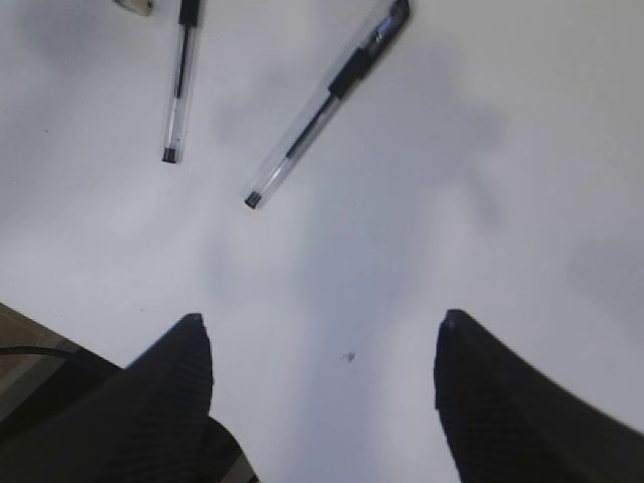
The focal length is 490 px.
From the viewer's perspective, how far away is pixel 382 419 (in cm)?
29.5

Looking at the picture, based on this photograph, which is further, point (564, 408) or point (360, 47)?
point (360, 47)

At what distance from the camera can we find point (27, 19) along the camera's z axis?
32.0cm

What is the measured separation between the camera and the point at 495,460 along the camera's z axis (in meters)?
0.085

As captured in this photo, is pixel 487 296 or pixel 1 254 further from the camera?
pixel 1 254

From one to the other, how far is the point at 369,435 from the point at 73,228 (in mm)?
225

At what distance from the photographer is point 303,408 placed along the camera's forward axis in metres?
0.301

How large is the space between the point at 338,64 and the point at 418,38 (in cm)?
4.8

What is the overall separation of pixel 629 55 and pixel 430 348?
0.198 metres

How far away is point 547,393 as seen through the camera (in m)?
0.081

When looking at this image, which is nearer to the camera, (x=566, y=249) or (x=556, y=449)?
(x=556, y=449)

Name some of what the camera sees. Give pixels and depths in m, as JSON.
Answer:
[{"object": "pens", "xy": [328, 101], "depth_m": 0.292}]

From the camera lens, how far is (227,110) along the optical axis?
304 millimetres

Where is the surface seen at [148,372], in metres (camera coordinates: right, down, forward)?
(-0.031, 0.027, 0.089)

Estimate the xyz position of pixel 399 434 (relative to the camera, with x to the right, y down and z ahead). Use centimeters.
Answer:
(4.5, 12.5, 29.4)

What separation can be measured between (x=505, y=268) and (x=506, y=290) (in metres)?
0.013

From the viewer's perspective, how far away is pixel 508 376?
8.7 cm

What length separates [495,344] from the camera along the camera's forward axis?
9.8 cm
